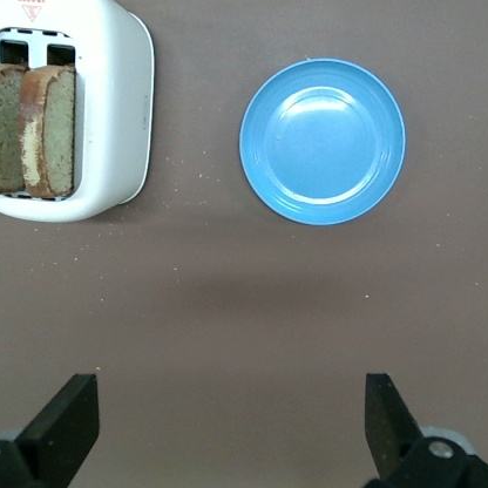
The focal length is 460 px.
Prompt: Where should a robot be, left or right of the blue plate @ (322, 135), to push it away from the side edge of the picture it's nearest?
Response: right

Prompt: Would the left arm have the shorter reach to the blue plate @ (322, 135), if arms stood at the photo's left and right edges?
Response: no

